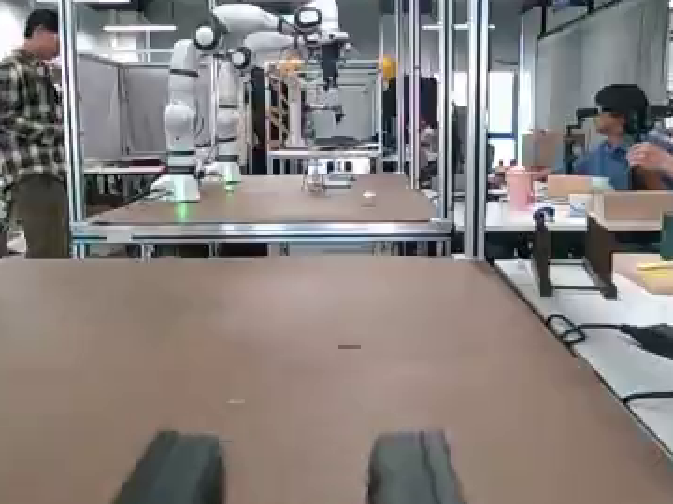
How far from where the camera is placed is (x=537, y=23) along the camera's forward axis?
6.035m

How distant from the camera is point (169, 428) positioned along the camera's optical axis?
0.701 m

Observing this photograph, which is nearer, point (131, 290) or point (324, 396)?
point (324, 396)

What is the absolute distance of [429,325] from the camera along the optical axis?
3.440 feet

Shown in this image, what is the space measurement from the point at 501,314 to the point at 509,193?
1.669 metres

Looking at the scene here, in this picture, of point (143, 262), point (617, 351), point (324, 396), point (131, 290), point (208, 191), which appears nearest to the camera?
point (324, 396)

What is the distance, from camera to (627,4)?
5.996m

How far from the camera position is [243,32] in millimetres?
2978

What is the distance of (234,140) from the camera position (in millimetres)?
3584

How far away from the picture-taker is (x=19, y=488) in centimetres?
58.4

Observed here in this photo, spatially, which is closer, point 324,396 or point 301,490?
point 301,490

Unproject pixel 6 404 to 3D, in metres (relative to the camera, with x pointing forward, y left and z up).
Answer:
(0.768, 0.349, -0.161)

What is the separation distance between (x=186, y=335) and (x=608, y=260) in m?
0.758

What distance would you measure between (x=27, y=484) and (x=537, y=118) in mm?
6075

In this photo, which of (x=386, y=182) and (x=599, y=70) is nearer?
(x=386, y=182)

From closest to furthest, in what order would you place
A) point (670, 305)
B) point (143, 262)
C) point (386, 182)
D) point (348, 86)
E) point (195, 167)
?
1. point (670, 305)
2. point (143, 262)
3. point (195, 167)
4. point (386, 182)
5. point (348, 86)

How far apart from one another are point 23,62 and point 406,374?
307.6cm

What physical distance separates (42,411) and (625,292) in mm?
983

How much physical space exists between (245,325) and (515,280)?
56.8 centimetres

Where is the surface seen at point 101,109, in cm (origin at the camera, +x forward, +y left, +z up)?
(527.3, 171.2, 104.6)

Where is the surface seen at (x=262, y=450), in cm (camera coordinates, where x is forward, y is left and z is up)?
(64.9, 6.6, -17.8)

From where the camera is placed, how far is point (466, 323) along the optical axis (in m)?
1.058

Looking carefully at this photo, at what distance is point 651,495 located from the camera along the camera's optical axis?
55.5 centimetres
